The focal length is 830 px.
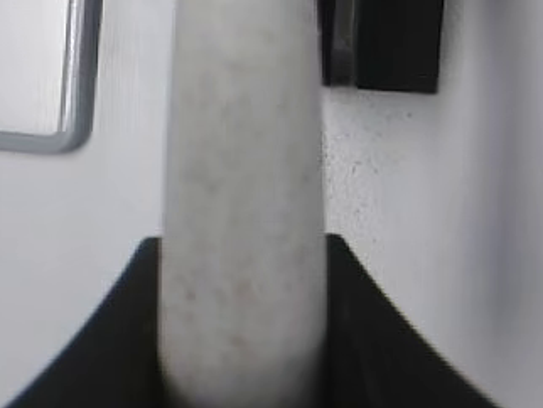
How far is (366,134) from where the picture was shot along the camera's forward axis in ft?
1.040

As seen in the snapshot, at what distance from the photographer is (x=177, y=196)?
0.299ft

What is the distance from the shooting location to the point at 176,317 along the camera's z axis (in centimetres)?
9.2

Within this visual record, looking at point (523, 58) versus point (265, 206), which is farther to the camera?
point (523, 58)

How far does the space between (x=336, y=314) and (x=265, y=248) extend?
1.4 centimetres

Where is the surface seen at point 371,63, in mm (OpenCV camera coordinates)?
(38, -53, 310)

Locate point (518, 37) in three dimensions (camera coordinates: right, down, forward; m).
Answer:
(0.092, -0.062, 0.306)

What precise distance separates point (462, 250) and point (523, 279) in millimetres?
24

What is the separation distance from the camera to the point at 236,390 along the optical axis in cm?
9.0

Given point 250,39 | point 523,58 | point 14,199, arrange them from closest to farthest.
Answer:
point 250,39 < point 523,58 < point 14,199

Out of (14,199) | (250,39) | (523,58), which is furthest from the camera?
(14,199)

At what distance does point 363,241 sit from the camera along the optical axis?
0.323m

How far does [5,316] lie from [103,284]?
0.044 metres

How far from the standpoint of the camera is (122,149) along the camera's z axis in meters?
0.329

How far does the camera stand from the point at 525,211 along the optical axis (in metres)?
0.315

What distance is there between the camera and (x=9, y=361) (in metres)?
0.346

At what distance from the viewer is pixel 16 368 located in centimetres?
34.6

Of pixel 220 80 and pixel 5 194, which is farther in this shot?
pixel 5 194

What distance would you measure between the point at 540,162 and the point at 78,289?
18.7cm

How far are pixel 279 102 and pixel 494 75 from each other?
0.238 m

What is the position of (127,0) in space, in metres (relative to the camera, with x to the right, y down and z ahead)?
(-0.057, -0.080, 0.321)

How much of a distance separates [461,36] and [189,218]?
241mm

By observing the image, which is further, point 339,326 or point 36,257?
point 36,257
